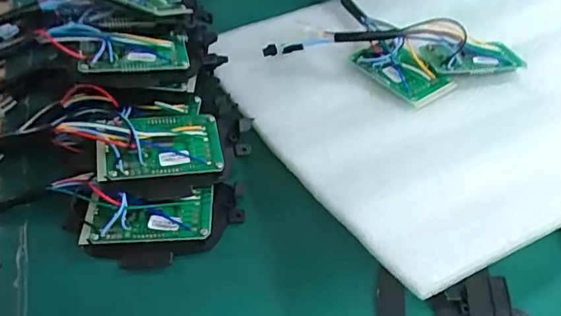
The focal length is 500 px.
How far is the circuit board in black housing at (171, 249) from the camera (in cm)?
31.9
